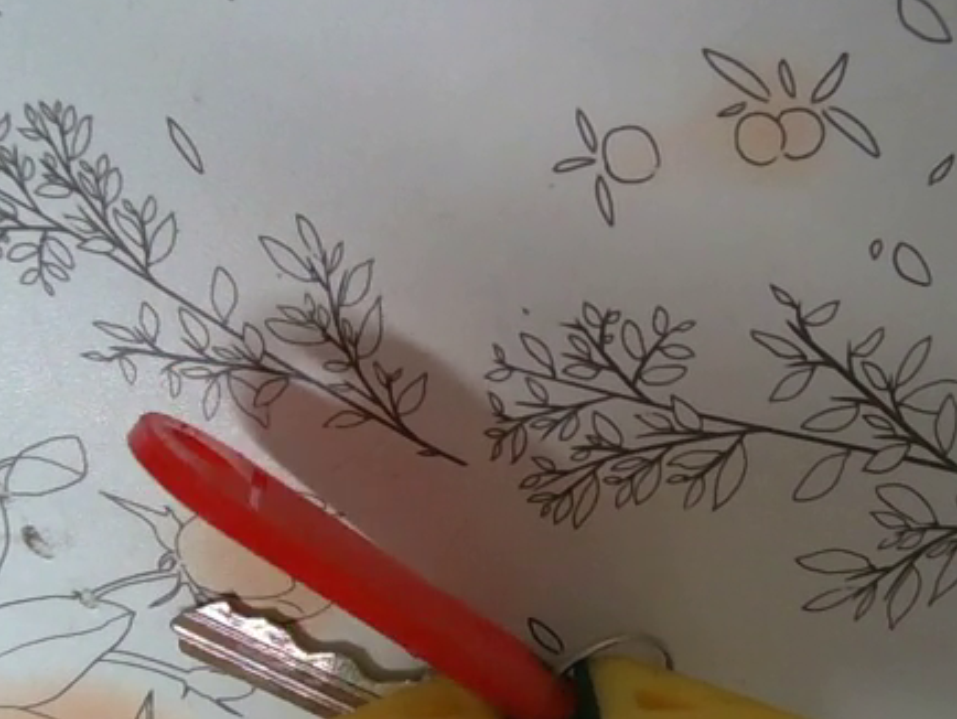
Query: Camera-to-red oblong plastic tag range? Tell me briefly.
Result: Approximately 7.9 cm.
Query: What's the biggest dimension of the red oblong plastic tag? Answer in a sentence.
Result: My estimate is 5.1 cm.
